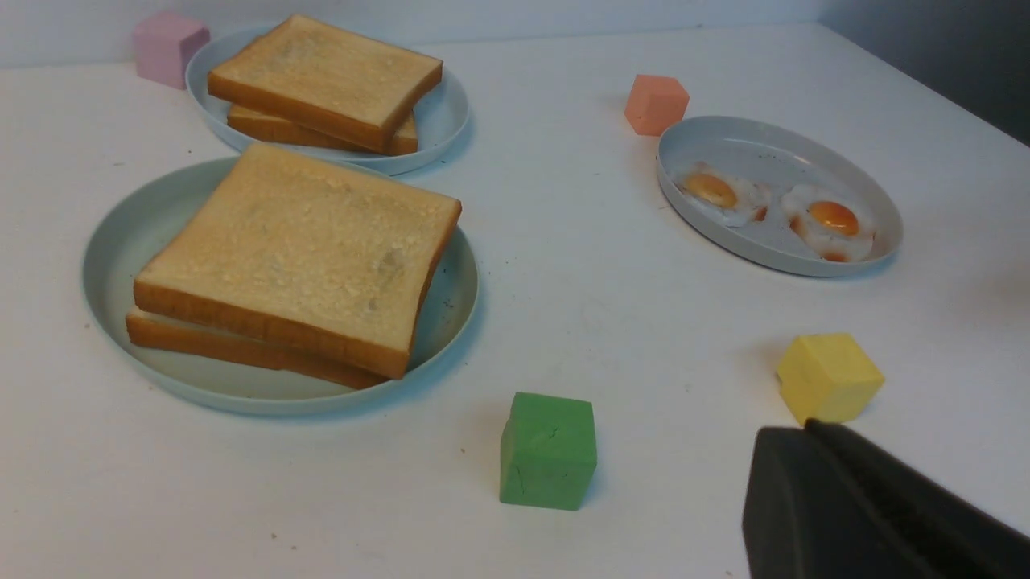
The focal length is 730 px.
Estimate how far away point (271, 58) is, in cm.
46.5
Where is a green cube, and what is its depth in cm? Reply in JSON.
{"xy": [546, 451], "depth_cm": 28.4}
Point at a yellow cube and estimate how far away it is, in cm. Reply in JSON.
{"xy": [829, 376], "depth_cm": 35.9}
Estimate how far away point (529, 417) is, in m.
0.295
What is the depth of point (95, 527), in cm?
26.2
